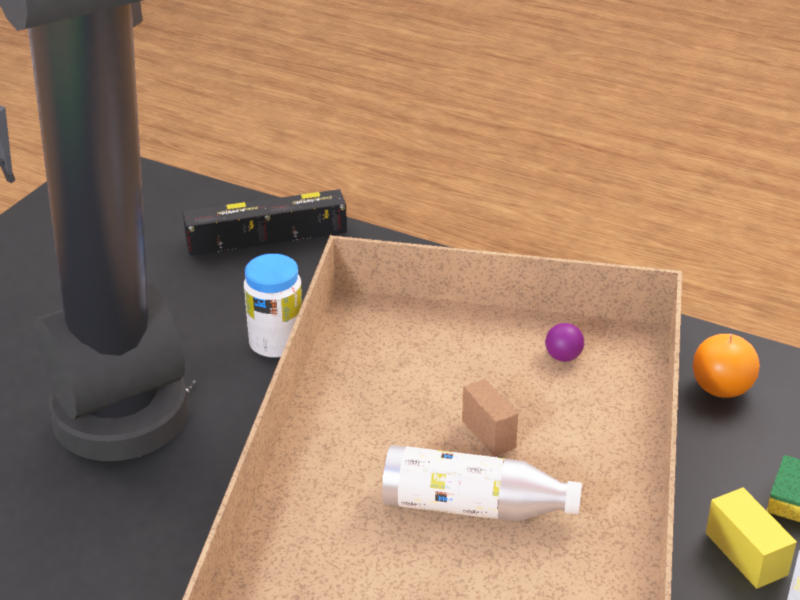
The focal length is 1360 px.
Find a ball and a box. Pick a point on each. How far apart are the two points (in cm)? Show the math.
Ball: pixel (564, 342), depth ≈ 147.1 cm
Box: pixel (489, 417), depth ≈ 135.8 cm
Offset in the image plane ≈ 11.3 cm
Depth offset = 147.1 - 135.8 = 11.3 cm
Total distance = √(offset in the image plane² + depth offset²) = √(11.3² + 11.3²) = 16.0 cm
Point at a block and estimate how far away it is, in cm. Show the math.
Position in the image: (750, 537)
Opposite edges: (715, 498), (786, 575)
Apparent size = √((786 - 715)² + (575 - 498)²) = 105 px
Physical size ≈ 9.3 cm
Distance from the camera = focal length · physical size / apparent size = 1360 · 9.3 / 105 = 120.5 cm
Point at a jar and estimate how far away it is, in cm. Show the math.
Position in the image: (271, 302)
Opposite edges: (246, 307), (301, 303)
Apparent size = √((301 - 246)² + (307 - 303)²) = 55 px
Physical size ≈ 5.9 cm
Distance from the camera = focal length · physical size / apparent size = 1360 · 5.9 / 55 = 145.9 cm
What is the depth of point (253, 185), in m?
3.343
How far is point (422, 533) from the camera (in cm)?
129.4
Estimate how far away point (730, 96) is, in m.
3.695
